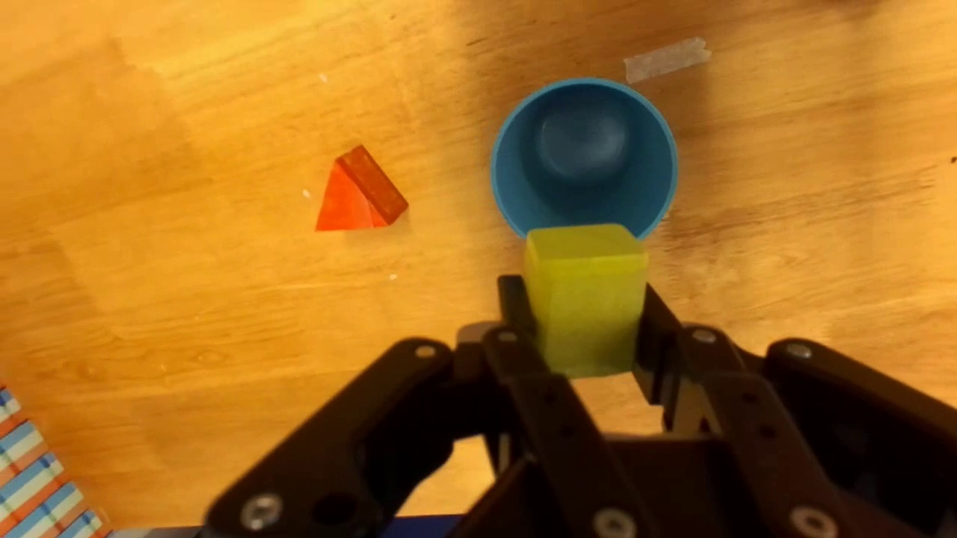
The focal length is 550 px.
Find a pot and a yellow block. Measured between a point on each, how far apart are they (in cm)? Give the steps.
Pot: pixel (511, 175), depth ~ 24.7 cm
Yellow block: pixel (587, 281), depth ~ 13.6 cm
Difference across the image ~ 4.7 cm
Depth difference = 24.7 - 13.6 = 11.1 cm
Distance = sqrt(difference across the image**2 + depth difference**2) = sqrt(4.7**2 + 11.1**2) = 12.1 cm
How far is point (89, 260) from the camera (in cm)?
40.9
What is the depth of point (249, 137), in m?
0.344
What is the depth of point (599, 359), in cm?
14.3
